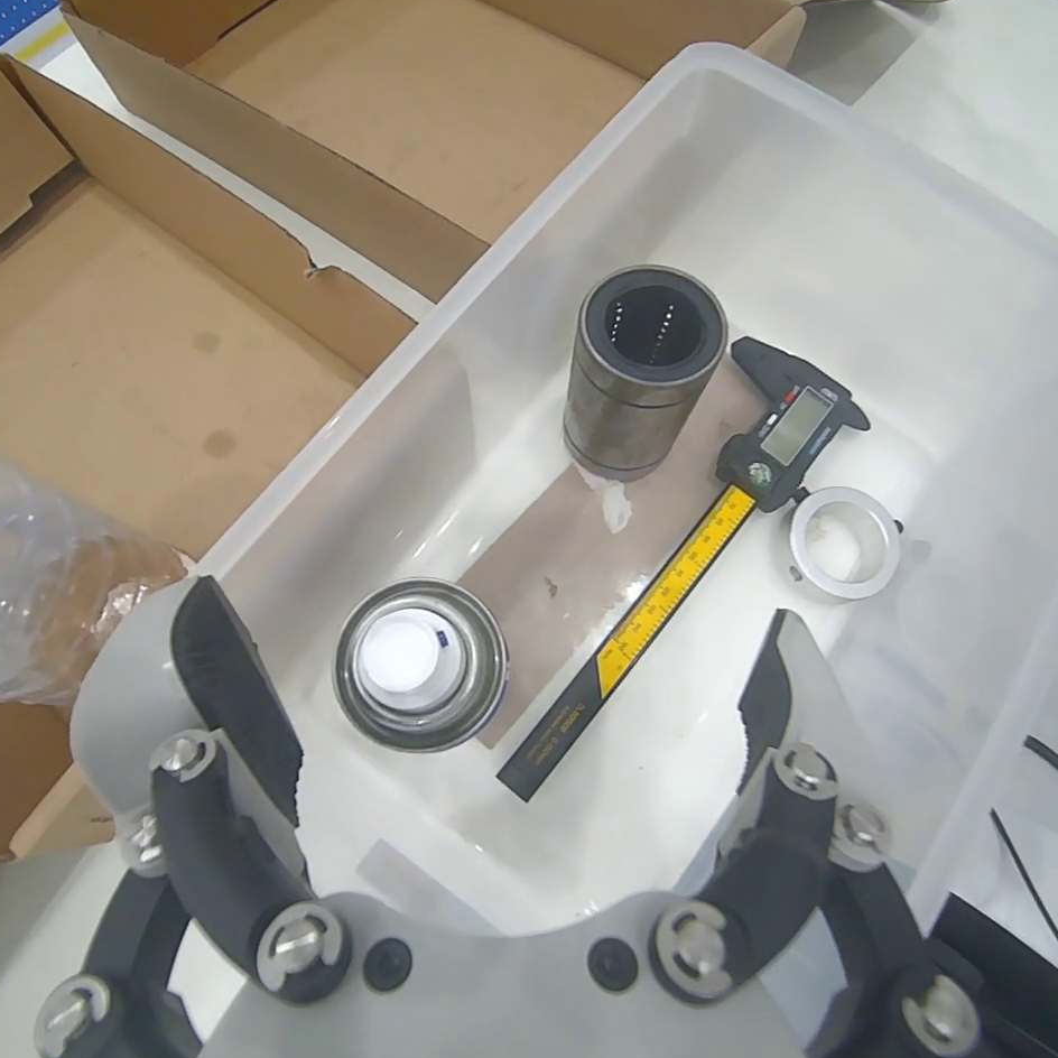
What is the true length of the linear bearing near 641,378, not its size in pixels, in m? 0.083 meters or so.
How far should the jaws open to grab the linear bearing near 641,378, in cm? It measures about 4.7 centimeters.
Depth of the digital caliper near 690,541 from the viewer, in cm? Estimated at 22.8 centimeters.
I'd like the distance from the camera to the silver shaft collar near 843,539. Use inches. Approximately 9.2 inches.
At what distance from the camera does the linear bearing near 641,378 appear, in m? I'd say 0.174 meters.
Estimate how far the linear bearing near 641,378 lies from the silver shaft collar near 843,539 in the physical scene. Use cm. Somewhere around 13.1 centimeters.
